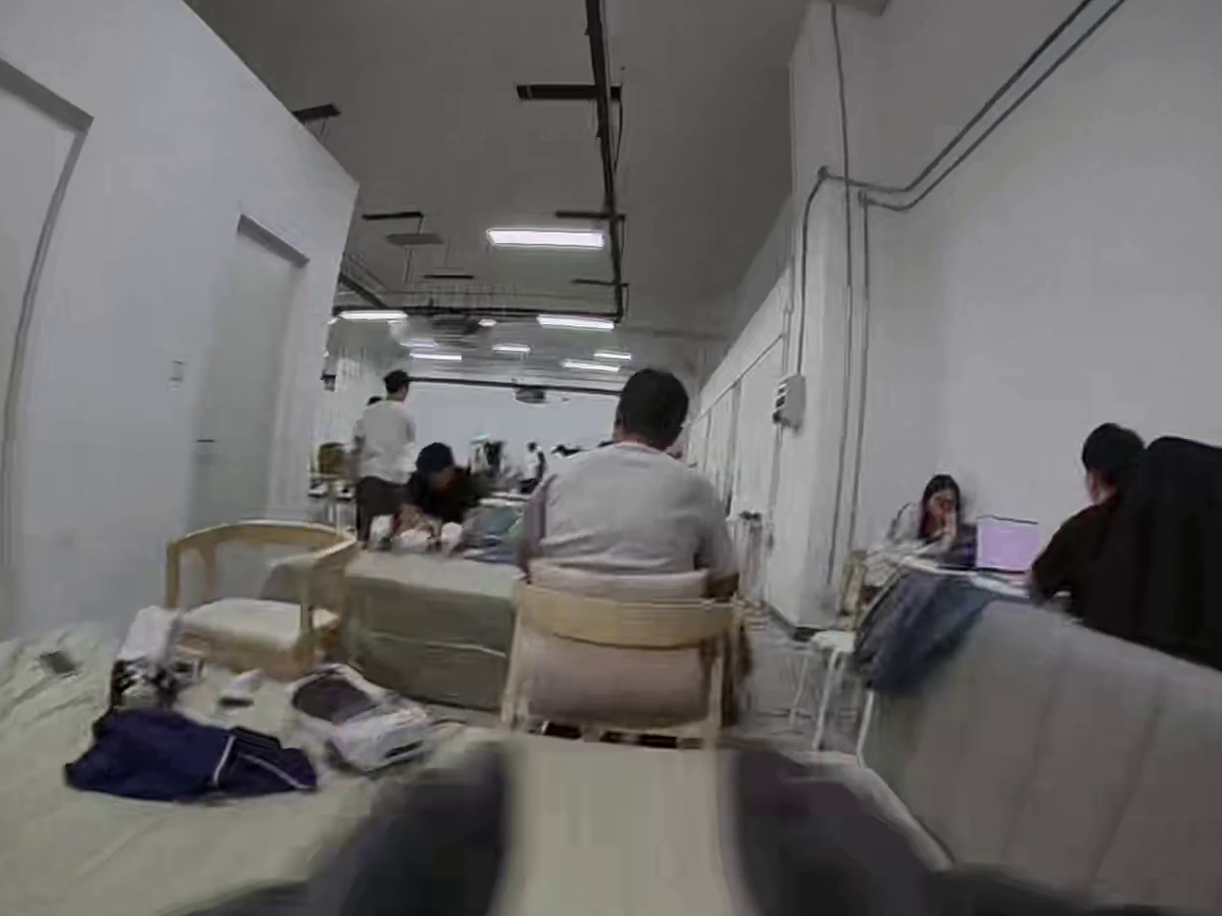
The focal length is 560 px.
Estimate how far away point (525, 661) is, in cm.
123.6
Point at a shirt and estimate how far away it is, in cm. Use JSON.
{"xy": [617, 509], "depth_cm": 130.8}
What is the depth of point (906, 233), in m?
3.451
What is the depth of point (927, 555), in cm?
238.1
